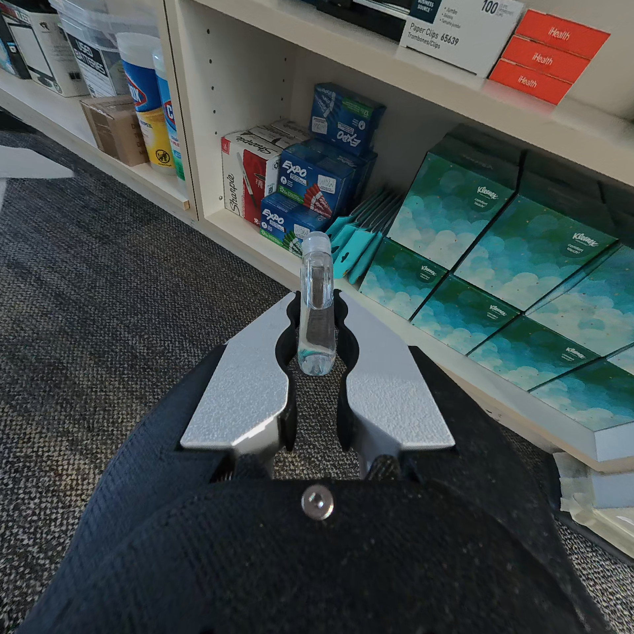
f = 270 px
| the surface at (7, 601) depth value | 29.0 centimetres |
| distance the surface at (7, 601) to the surface at (139, 235) | 63.4 centimetres |
| the surface at (626, 445) depth estimate | 39.5 centimetres |
| spatial distance the surface at (17, 320) to the surface at (558, 259) | 84.5 centimetres |
| greater camera distance (the surface at (17, 320), the surface at (139, 235)) | The surface at (139, 235) |
